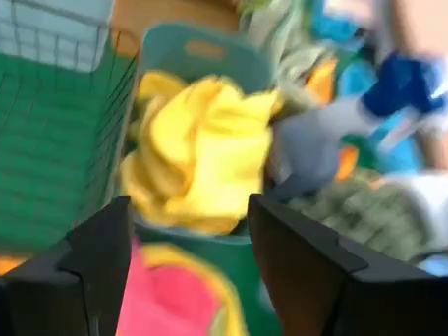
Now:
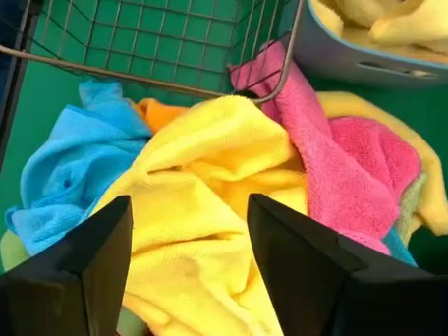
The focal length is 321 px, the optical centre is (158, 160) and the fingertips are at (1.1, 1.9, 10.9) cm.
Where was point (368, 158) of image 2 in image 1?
[179, 304]
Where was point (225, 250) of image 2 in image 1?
out of view
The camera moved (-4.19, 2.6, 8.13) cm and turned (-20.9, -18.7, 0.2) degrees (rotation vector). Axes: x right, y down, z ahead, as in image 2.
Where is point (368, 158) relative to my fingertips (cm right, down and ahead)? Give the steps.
Same point in image 1: (179, 304)
Lens distortion: small
With the camera's turn undone = (179, 304) rotated by (20.9, 18.7, -0.2) degrees = (285, 183)
Disparity in x = 285 − 368 = -83 px
Pixels from centre = 285 − 158 = 127 px
Depth = (focal length × move right − pixels from centre × move ahead) / disparity = (321 × (-4.19) − 127 × 8.13) / (-83) = (-1344.99 − 1032.51) / (-83) = -2377.5 / (-83) = 28.6 cm
Right of the camera ≈ 18.9 cm
Down from the camera ≈ -0.2 cm
From the fingertips = (right, down, depth) − fingertips = (18.9, -0.2, 28.6) − (1.1, 1.9, 10.9) = (17.8, -2.1, 17.7) cm
Would the fingertips close on that exact spot? no
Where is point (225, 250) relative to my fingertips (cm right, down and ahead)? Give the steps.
Same point in image 1: out of view, so can't triangulate
Estimated depth ≈ 19.8 cm
Right of the camera = (x − centre x) × depth / focal length = (225 − 158) × 19.8 / 321 = 4.1 cm
Down from the camera = (y − centre y) × depth / focal length = (250 − 160) × 19.8 / 321 = 5.6 cm
From the fingertips = (right, down, depth) − fingertips = (4.1, 5.6, 19.8) − (1.1, 1.9, 10.9) = (3.0, 3.7, 8.9) cm
Would the fingertips close on that exact spot? no
